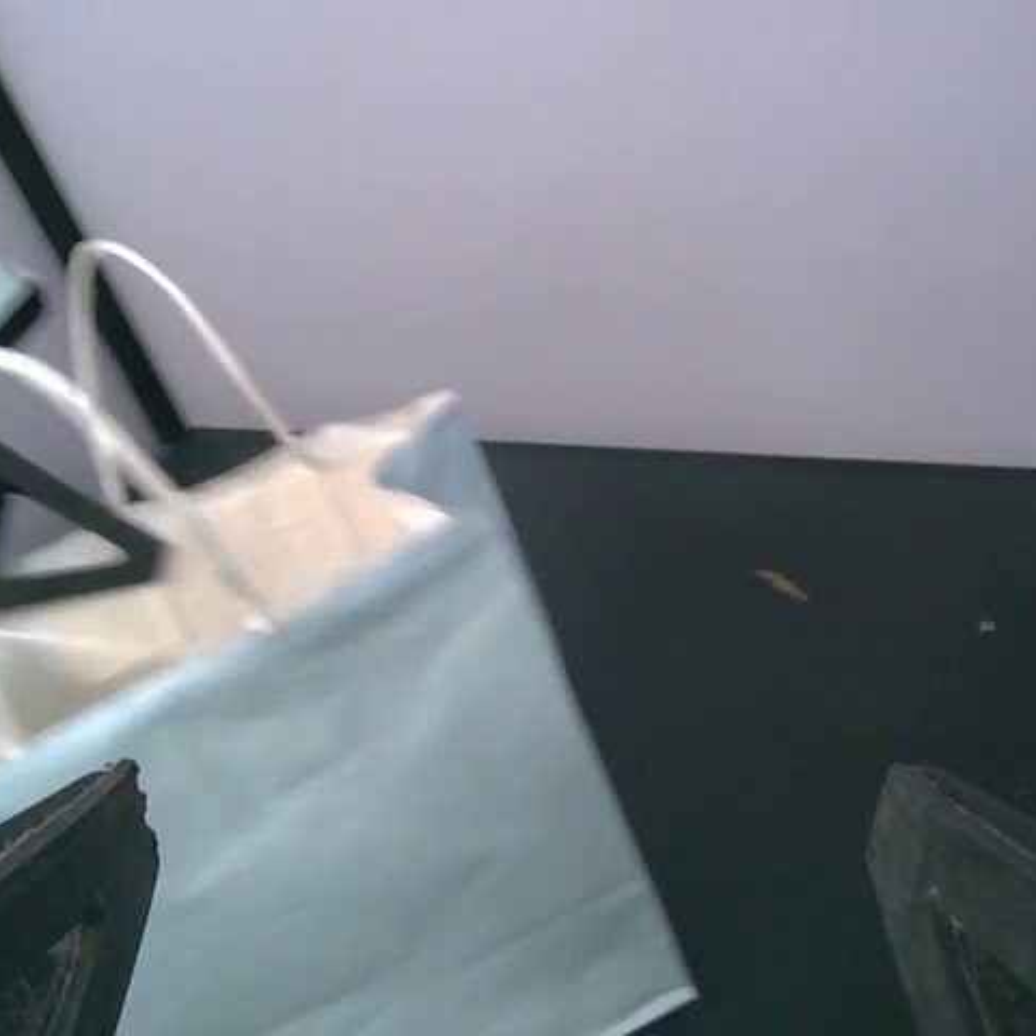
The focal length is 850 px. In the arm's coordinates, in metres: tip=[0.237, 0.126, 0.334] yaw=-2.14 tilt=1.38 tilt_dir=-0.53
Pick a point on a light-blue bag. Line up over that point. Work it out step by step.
Light-blue bag: pixel (398, 851)
Going straight down, the gripper lands: below the picture
Gap right in the picture ≈ -0.072 m
Gap up in the picture ≈ 0.098 m
Picture right, in the arm's axes = (cos(yaw), sin(yaw)) = (cos(-2.14), sin(-2.14)) = (-0.539, -0.842)
Picture up, in the arm's axes = (-sin(yaw), cos(yaw)) = (0.842, -0.539)
Move = gap right * picture right + gap up * picture up = -0.072 * (-0.539, -0.842) + 0.098 * (0.842, -0.539) = (0.121, 0.008) m
New position = tip + move = (0.237, 0.126) + (0.121, 0.008) = (0.358, 0.134) m
Distance to move = sqrt(0.121^2 + 0.008^2) = 0.121 m
Lined up before moving (within 0.02 m)? 0.121 >= 0.02, so no
